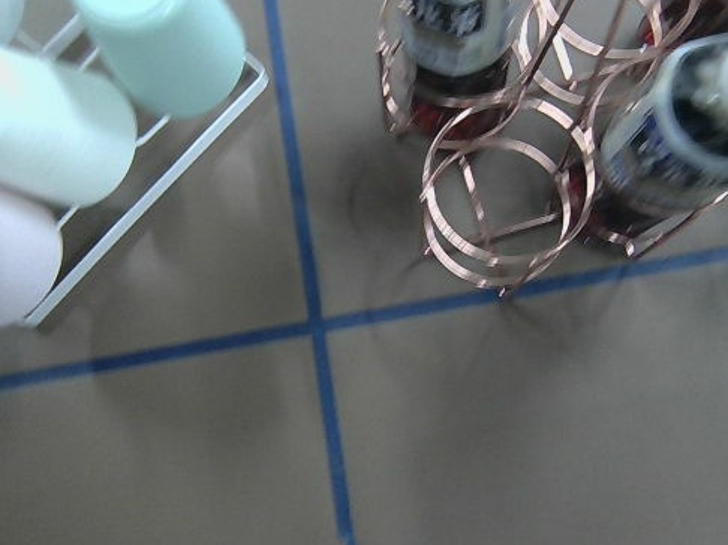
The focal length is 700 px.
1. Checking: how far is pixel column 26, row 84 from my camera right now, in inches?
13.3
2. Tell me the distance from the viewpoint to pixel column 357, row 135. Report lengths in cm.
48.2
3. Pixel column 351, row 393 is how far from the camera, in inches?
17.6
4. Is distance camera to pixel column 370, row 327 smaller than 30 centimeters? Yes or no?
No.
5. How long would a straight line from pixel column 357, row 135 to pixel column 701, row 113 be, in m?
0.247
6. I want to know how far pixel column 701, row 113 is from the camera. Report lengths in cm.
28.4
